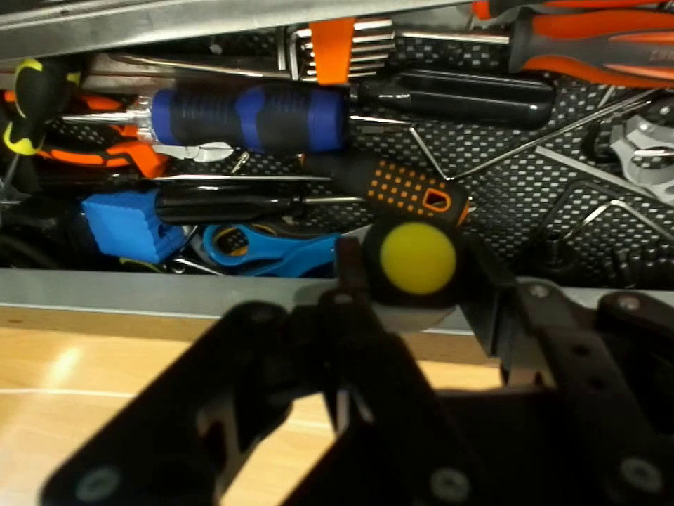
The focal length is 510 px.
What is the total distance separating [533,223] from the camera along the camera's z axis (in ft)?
1.247

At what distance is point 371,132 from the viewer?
1.212ft

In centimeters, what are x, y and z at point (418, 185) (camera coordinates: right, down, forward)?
(5.8, -4.8, 36.9)

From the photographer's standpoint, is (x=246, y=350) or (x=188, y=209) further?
(x=188, y=209)

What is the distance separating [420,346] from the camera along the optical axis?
9.49 inches

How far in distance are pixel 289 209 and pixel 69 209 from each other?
191 mm

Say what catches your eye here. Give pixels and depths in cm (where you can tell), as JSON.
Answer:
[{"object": "red-handled screwdriver", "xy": [652, 49]}, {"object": "blue-handled screwdriver", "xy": [253, 117], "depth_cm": 34.8}]

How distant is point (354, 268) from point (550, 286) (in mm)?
51

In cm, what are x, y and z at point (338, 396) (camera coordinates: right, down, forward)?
(0.0, 3.0, 10.6)

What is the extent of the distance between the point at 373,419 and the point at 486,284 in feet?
0.249

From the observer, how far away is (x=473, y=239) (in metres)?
0.164

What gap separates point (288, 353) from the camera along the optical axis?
11.5cm

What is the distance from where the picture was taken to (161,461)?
0.257 ft

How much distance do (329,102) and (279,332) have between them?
259mm

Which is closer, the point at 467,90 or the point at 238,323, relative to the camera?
the point at 238,323

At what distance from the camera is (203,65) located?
360 mm

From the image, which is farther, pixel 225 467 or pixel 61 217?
pixel 61 217

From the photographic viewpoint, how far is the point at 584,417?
7.7 cm
